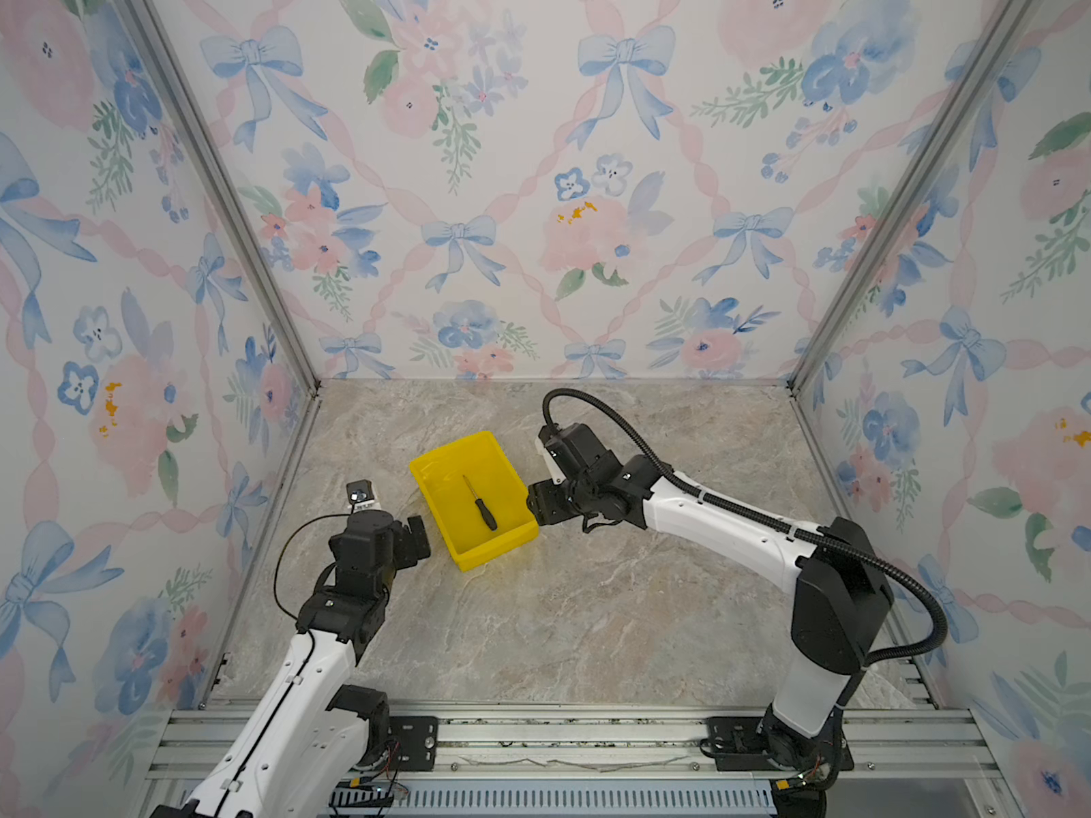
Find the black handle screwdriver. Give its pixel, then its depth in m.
(489, 518), 0.977 m
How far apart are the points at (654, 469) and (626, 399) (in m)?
0.627
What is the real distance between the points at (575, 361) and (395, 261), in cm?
46.2
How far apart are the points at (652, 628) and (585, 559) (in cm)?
16.3
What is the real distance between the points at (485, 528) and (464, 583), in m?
0.110
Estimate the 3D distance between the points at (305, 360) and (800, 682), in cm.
113.0
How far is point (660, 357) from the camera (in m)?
1.211
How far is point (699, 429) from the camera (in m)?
1.139
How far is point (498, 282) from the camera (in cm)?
105.6
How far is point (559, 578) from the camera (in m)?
0.922
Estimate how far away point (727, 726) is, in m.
0.775
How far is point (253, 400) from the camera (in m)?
1.021
